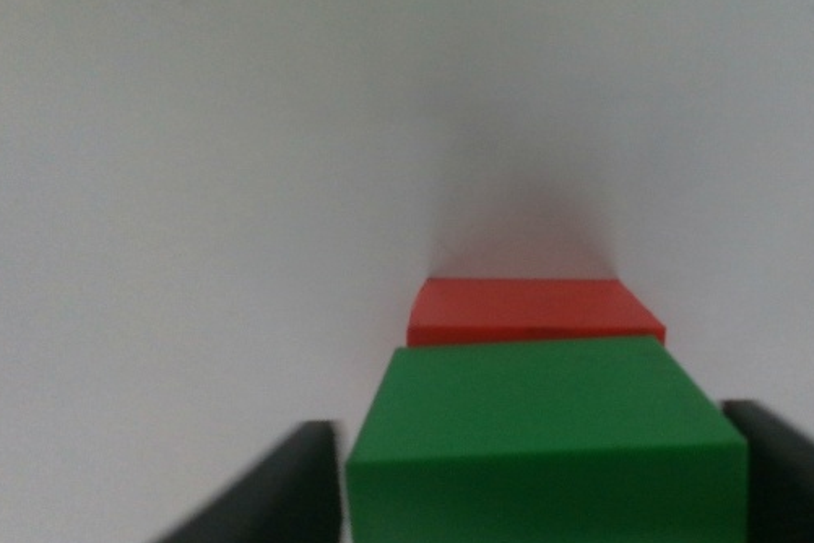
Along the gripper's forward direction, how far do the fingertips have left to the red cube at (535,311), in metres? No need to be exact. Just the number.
0.05
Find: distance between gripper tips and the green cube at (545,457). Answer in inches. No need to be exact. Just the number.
1
